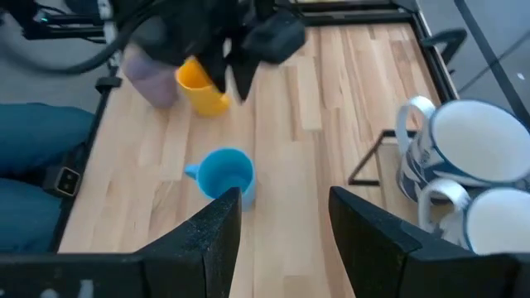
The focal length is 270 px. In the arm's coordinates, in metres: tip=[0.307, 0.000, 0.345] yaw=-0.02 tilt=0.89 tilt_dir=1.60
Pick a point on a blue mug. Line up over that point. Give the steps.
Blue mug: at (468, 148)
Going straight down, the gripper lands at: (281, 277)
Gap right in the image ≈ 0.164 m
Gap up in the image ≈ 0.080 m
Image right, in the arm's axes = (cos(yaw), sin(yaw)) = (cos(-0.02), sin(-0.02)) = (1.000, -0.020)
Image up, in the arm's axes = (-sin(yaw), cos(yaw)) = (0.020, 1.000)
Move = gap right × image right + gap up × image up = 0.164 × (1.000, -0.020) + 0.080 × (0.020, 1.000) = (0.166, 0.077) m
New position = tip + move = (0.307, 0.000) + (0.166, 0.077) = (0.473, 0.077) m
Distance to move = √(0.166² + 0.077²) = 0.183 m
Lined up before the move (within 0.02 m)? 0.183 ≥ 0.02, so no
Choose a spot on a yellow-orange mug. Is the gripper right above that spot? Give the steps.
Yellow-orange mug: at (210, 102)
Going straight down, the gripper lands at: (281, 277)
Gap right in the image ≈ -0.126 m
Gap up in the image ≈ 0.305 m
Image right, in the arm's axes = (cos(yaw), sin(yaw)) = (cos(-0.02), sin(-0.02)) = (1.000, -0.020)
Image up, in the arm's axes = (-sin(yaw), cos(yaw)) = (0.020, 1.000)
Move = gap right × image right + gap up × image up = -0.126 × (1.000, -0.020) + 0.305 × (0.020, 1.000) = (-0.120, 0.308) m
New position = tip + move = (0.307, 0.000) + (-0.120, 0.308) = (0.187, 0.308) m
Distance to move = √((-0.120)² + 0.308²) = 0.331 m
Lined up (within 0.02 m)? 0.331 ≥ 0.02, so no
